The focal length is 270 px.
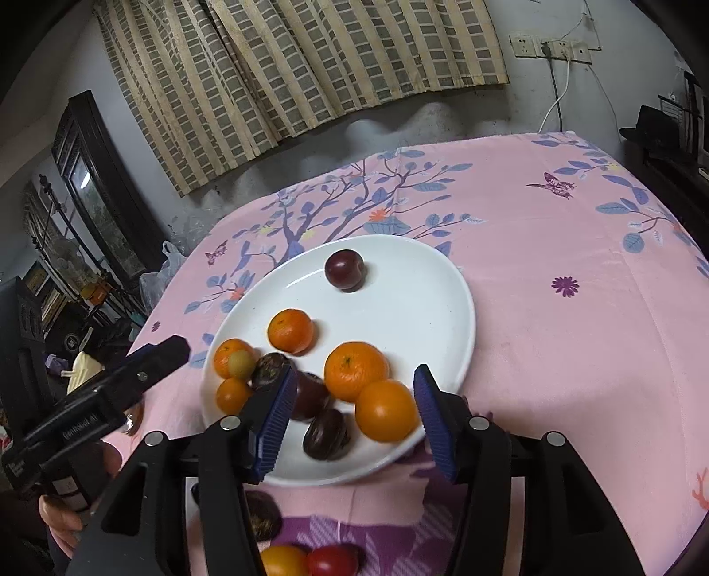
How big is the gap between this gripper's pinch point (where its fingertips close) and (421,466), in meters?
0.083

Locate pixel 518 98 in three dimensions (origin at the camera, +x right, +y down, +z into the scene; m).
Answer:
(0.562, -0.708, 0.619)

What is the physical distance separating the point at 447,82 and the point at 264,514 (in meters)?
0.930

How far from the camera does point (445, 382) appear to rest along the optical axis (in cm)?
15.9

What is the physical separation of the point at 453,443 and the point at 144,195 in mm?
1804

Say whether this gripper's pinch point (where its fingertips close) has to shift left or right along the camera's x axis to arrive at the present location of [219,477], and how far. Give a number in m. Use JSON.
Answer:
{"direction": "left", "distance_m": 0.036}

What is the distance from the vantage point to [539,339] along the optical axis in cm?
17.3

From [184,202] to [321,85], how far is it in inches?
38.18

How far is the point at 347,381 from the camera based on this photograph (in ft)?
0.567

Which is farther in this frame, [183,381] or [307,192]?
[307,192]

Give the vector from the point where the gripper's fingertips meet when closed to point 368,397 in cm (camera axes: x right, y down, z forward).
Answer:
(0.6, 1.9, 2.2)

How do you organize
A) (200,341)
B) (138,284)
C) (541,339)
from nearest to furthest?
(541,339) → (200,341) → (138,284)

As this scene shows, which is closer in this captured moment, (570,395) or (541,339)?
(570,395)

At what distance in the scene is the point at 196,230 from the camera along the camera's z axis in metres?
1.016

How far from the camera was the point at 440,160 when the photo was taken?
434 mm

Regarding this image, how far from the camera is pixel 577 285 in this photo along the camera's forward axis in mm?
181

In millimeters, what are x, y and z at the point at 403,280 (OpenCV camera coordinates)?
(45, -20, 258)

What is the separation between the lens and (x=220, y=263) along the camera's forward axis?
472 mm

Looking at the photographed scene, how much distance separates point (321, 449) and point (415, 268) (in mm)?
177

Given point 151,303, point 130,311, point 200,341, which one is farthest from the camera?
point 130,311

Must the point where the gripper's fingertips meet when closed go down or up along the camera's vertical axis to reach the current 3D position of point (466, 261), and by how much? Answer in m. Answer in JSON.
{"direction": "up", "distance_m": 0.077}

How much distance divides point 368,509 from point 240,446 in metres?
0.123

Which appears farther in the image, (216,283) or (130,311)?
(130,311)

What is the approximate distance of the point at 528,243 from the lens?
0.238 meters

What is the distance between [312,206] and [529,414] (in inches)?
17.89

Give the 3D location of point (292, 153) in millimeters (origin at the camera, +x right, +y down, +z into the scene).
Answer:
(-252, -588, 946)

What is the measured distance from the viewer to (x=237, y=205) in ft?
3.802
